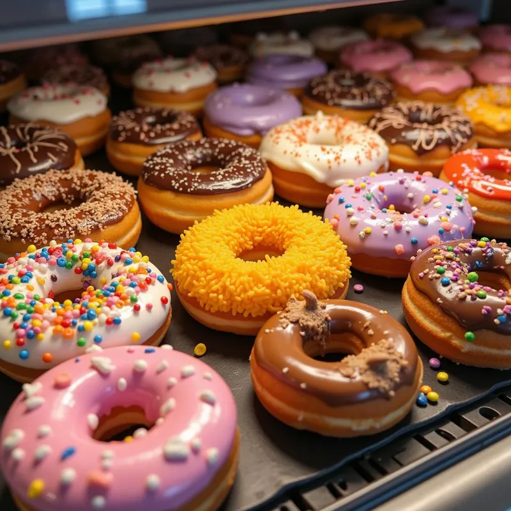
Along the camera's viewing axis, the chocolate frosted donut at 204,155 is 61.3 cm out.
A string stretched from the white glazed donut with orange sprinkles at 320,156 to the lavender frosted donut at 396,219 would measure 8.7 cm.
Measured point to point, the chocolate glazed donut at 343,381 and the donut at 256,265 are 9.6 cm apart.
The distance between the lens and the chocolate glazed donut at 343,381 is 42.8 cm.
